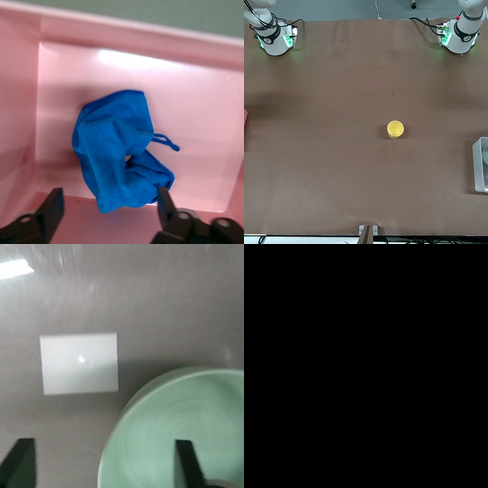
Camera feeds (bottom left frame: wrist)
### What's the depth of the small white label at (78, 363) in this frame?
Its depth is about 23.1 cm.

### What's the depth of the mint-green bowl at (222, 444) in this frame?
Its depth is about 24.7 cm.

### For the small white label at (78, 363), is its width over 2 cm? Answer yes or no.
yes

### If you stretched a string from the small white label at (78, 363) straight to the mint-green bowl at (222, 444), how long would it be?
Just about 10.7 cm.

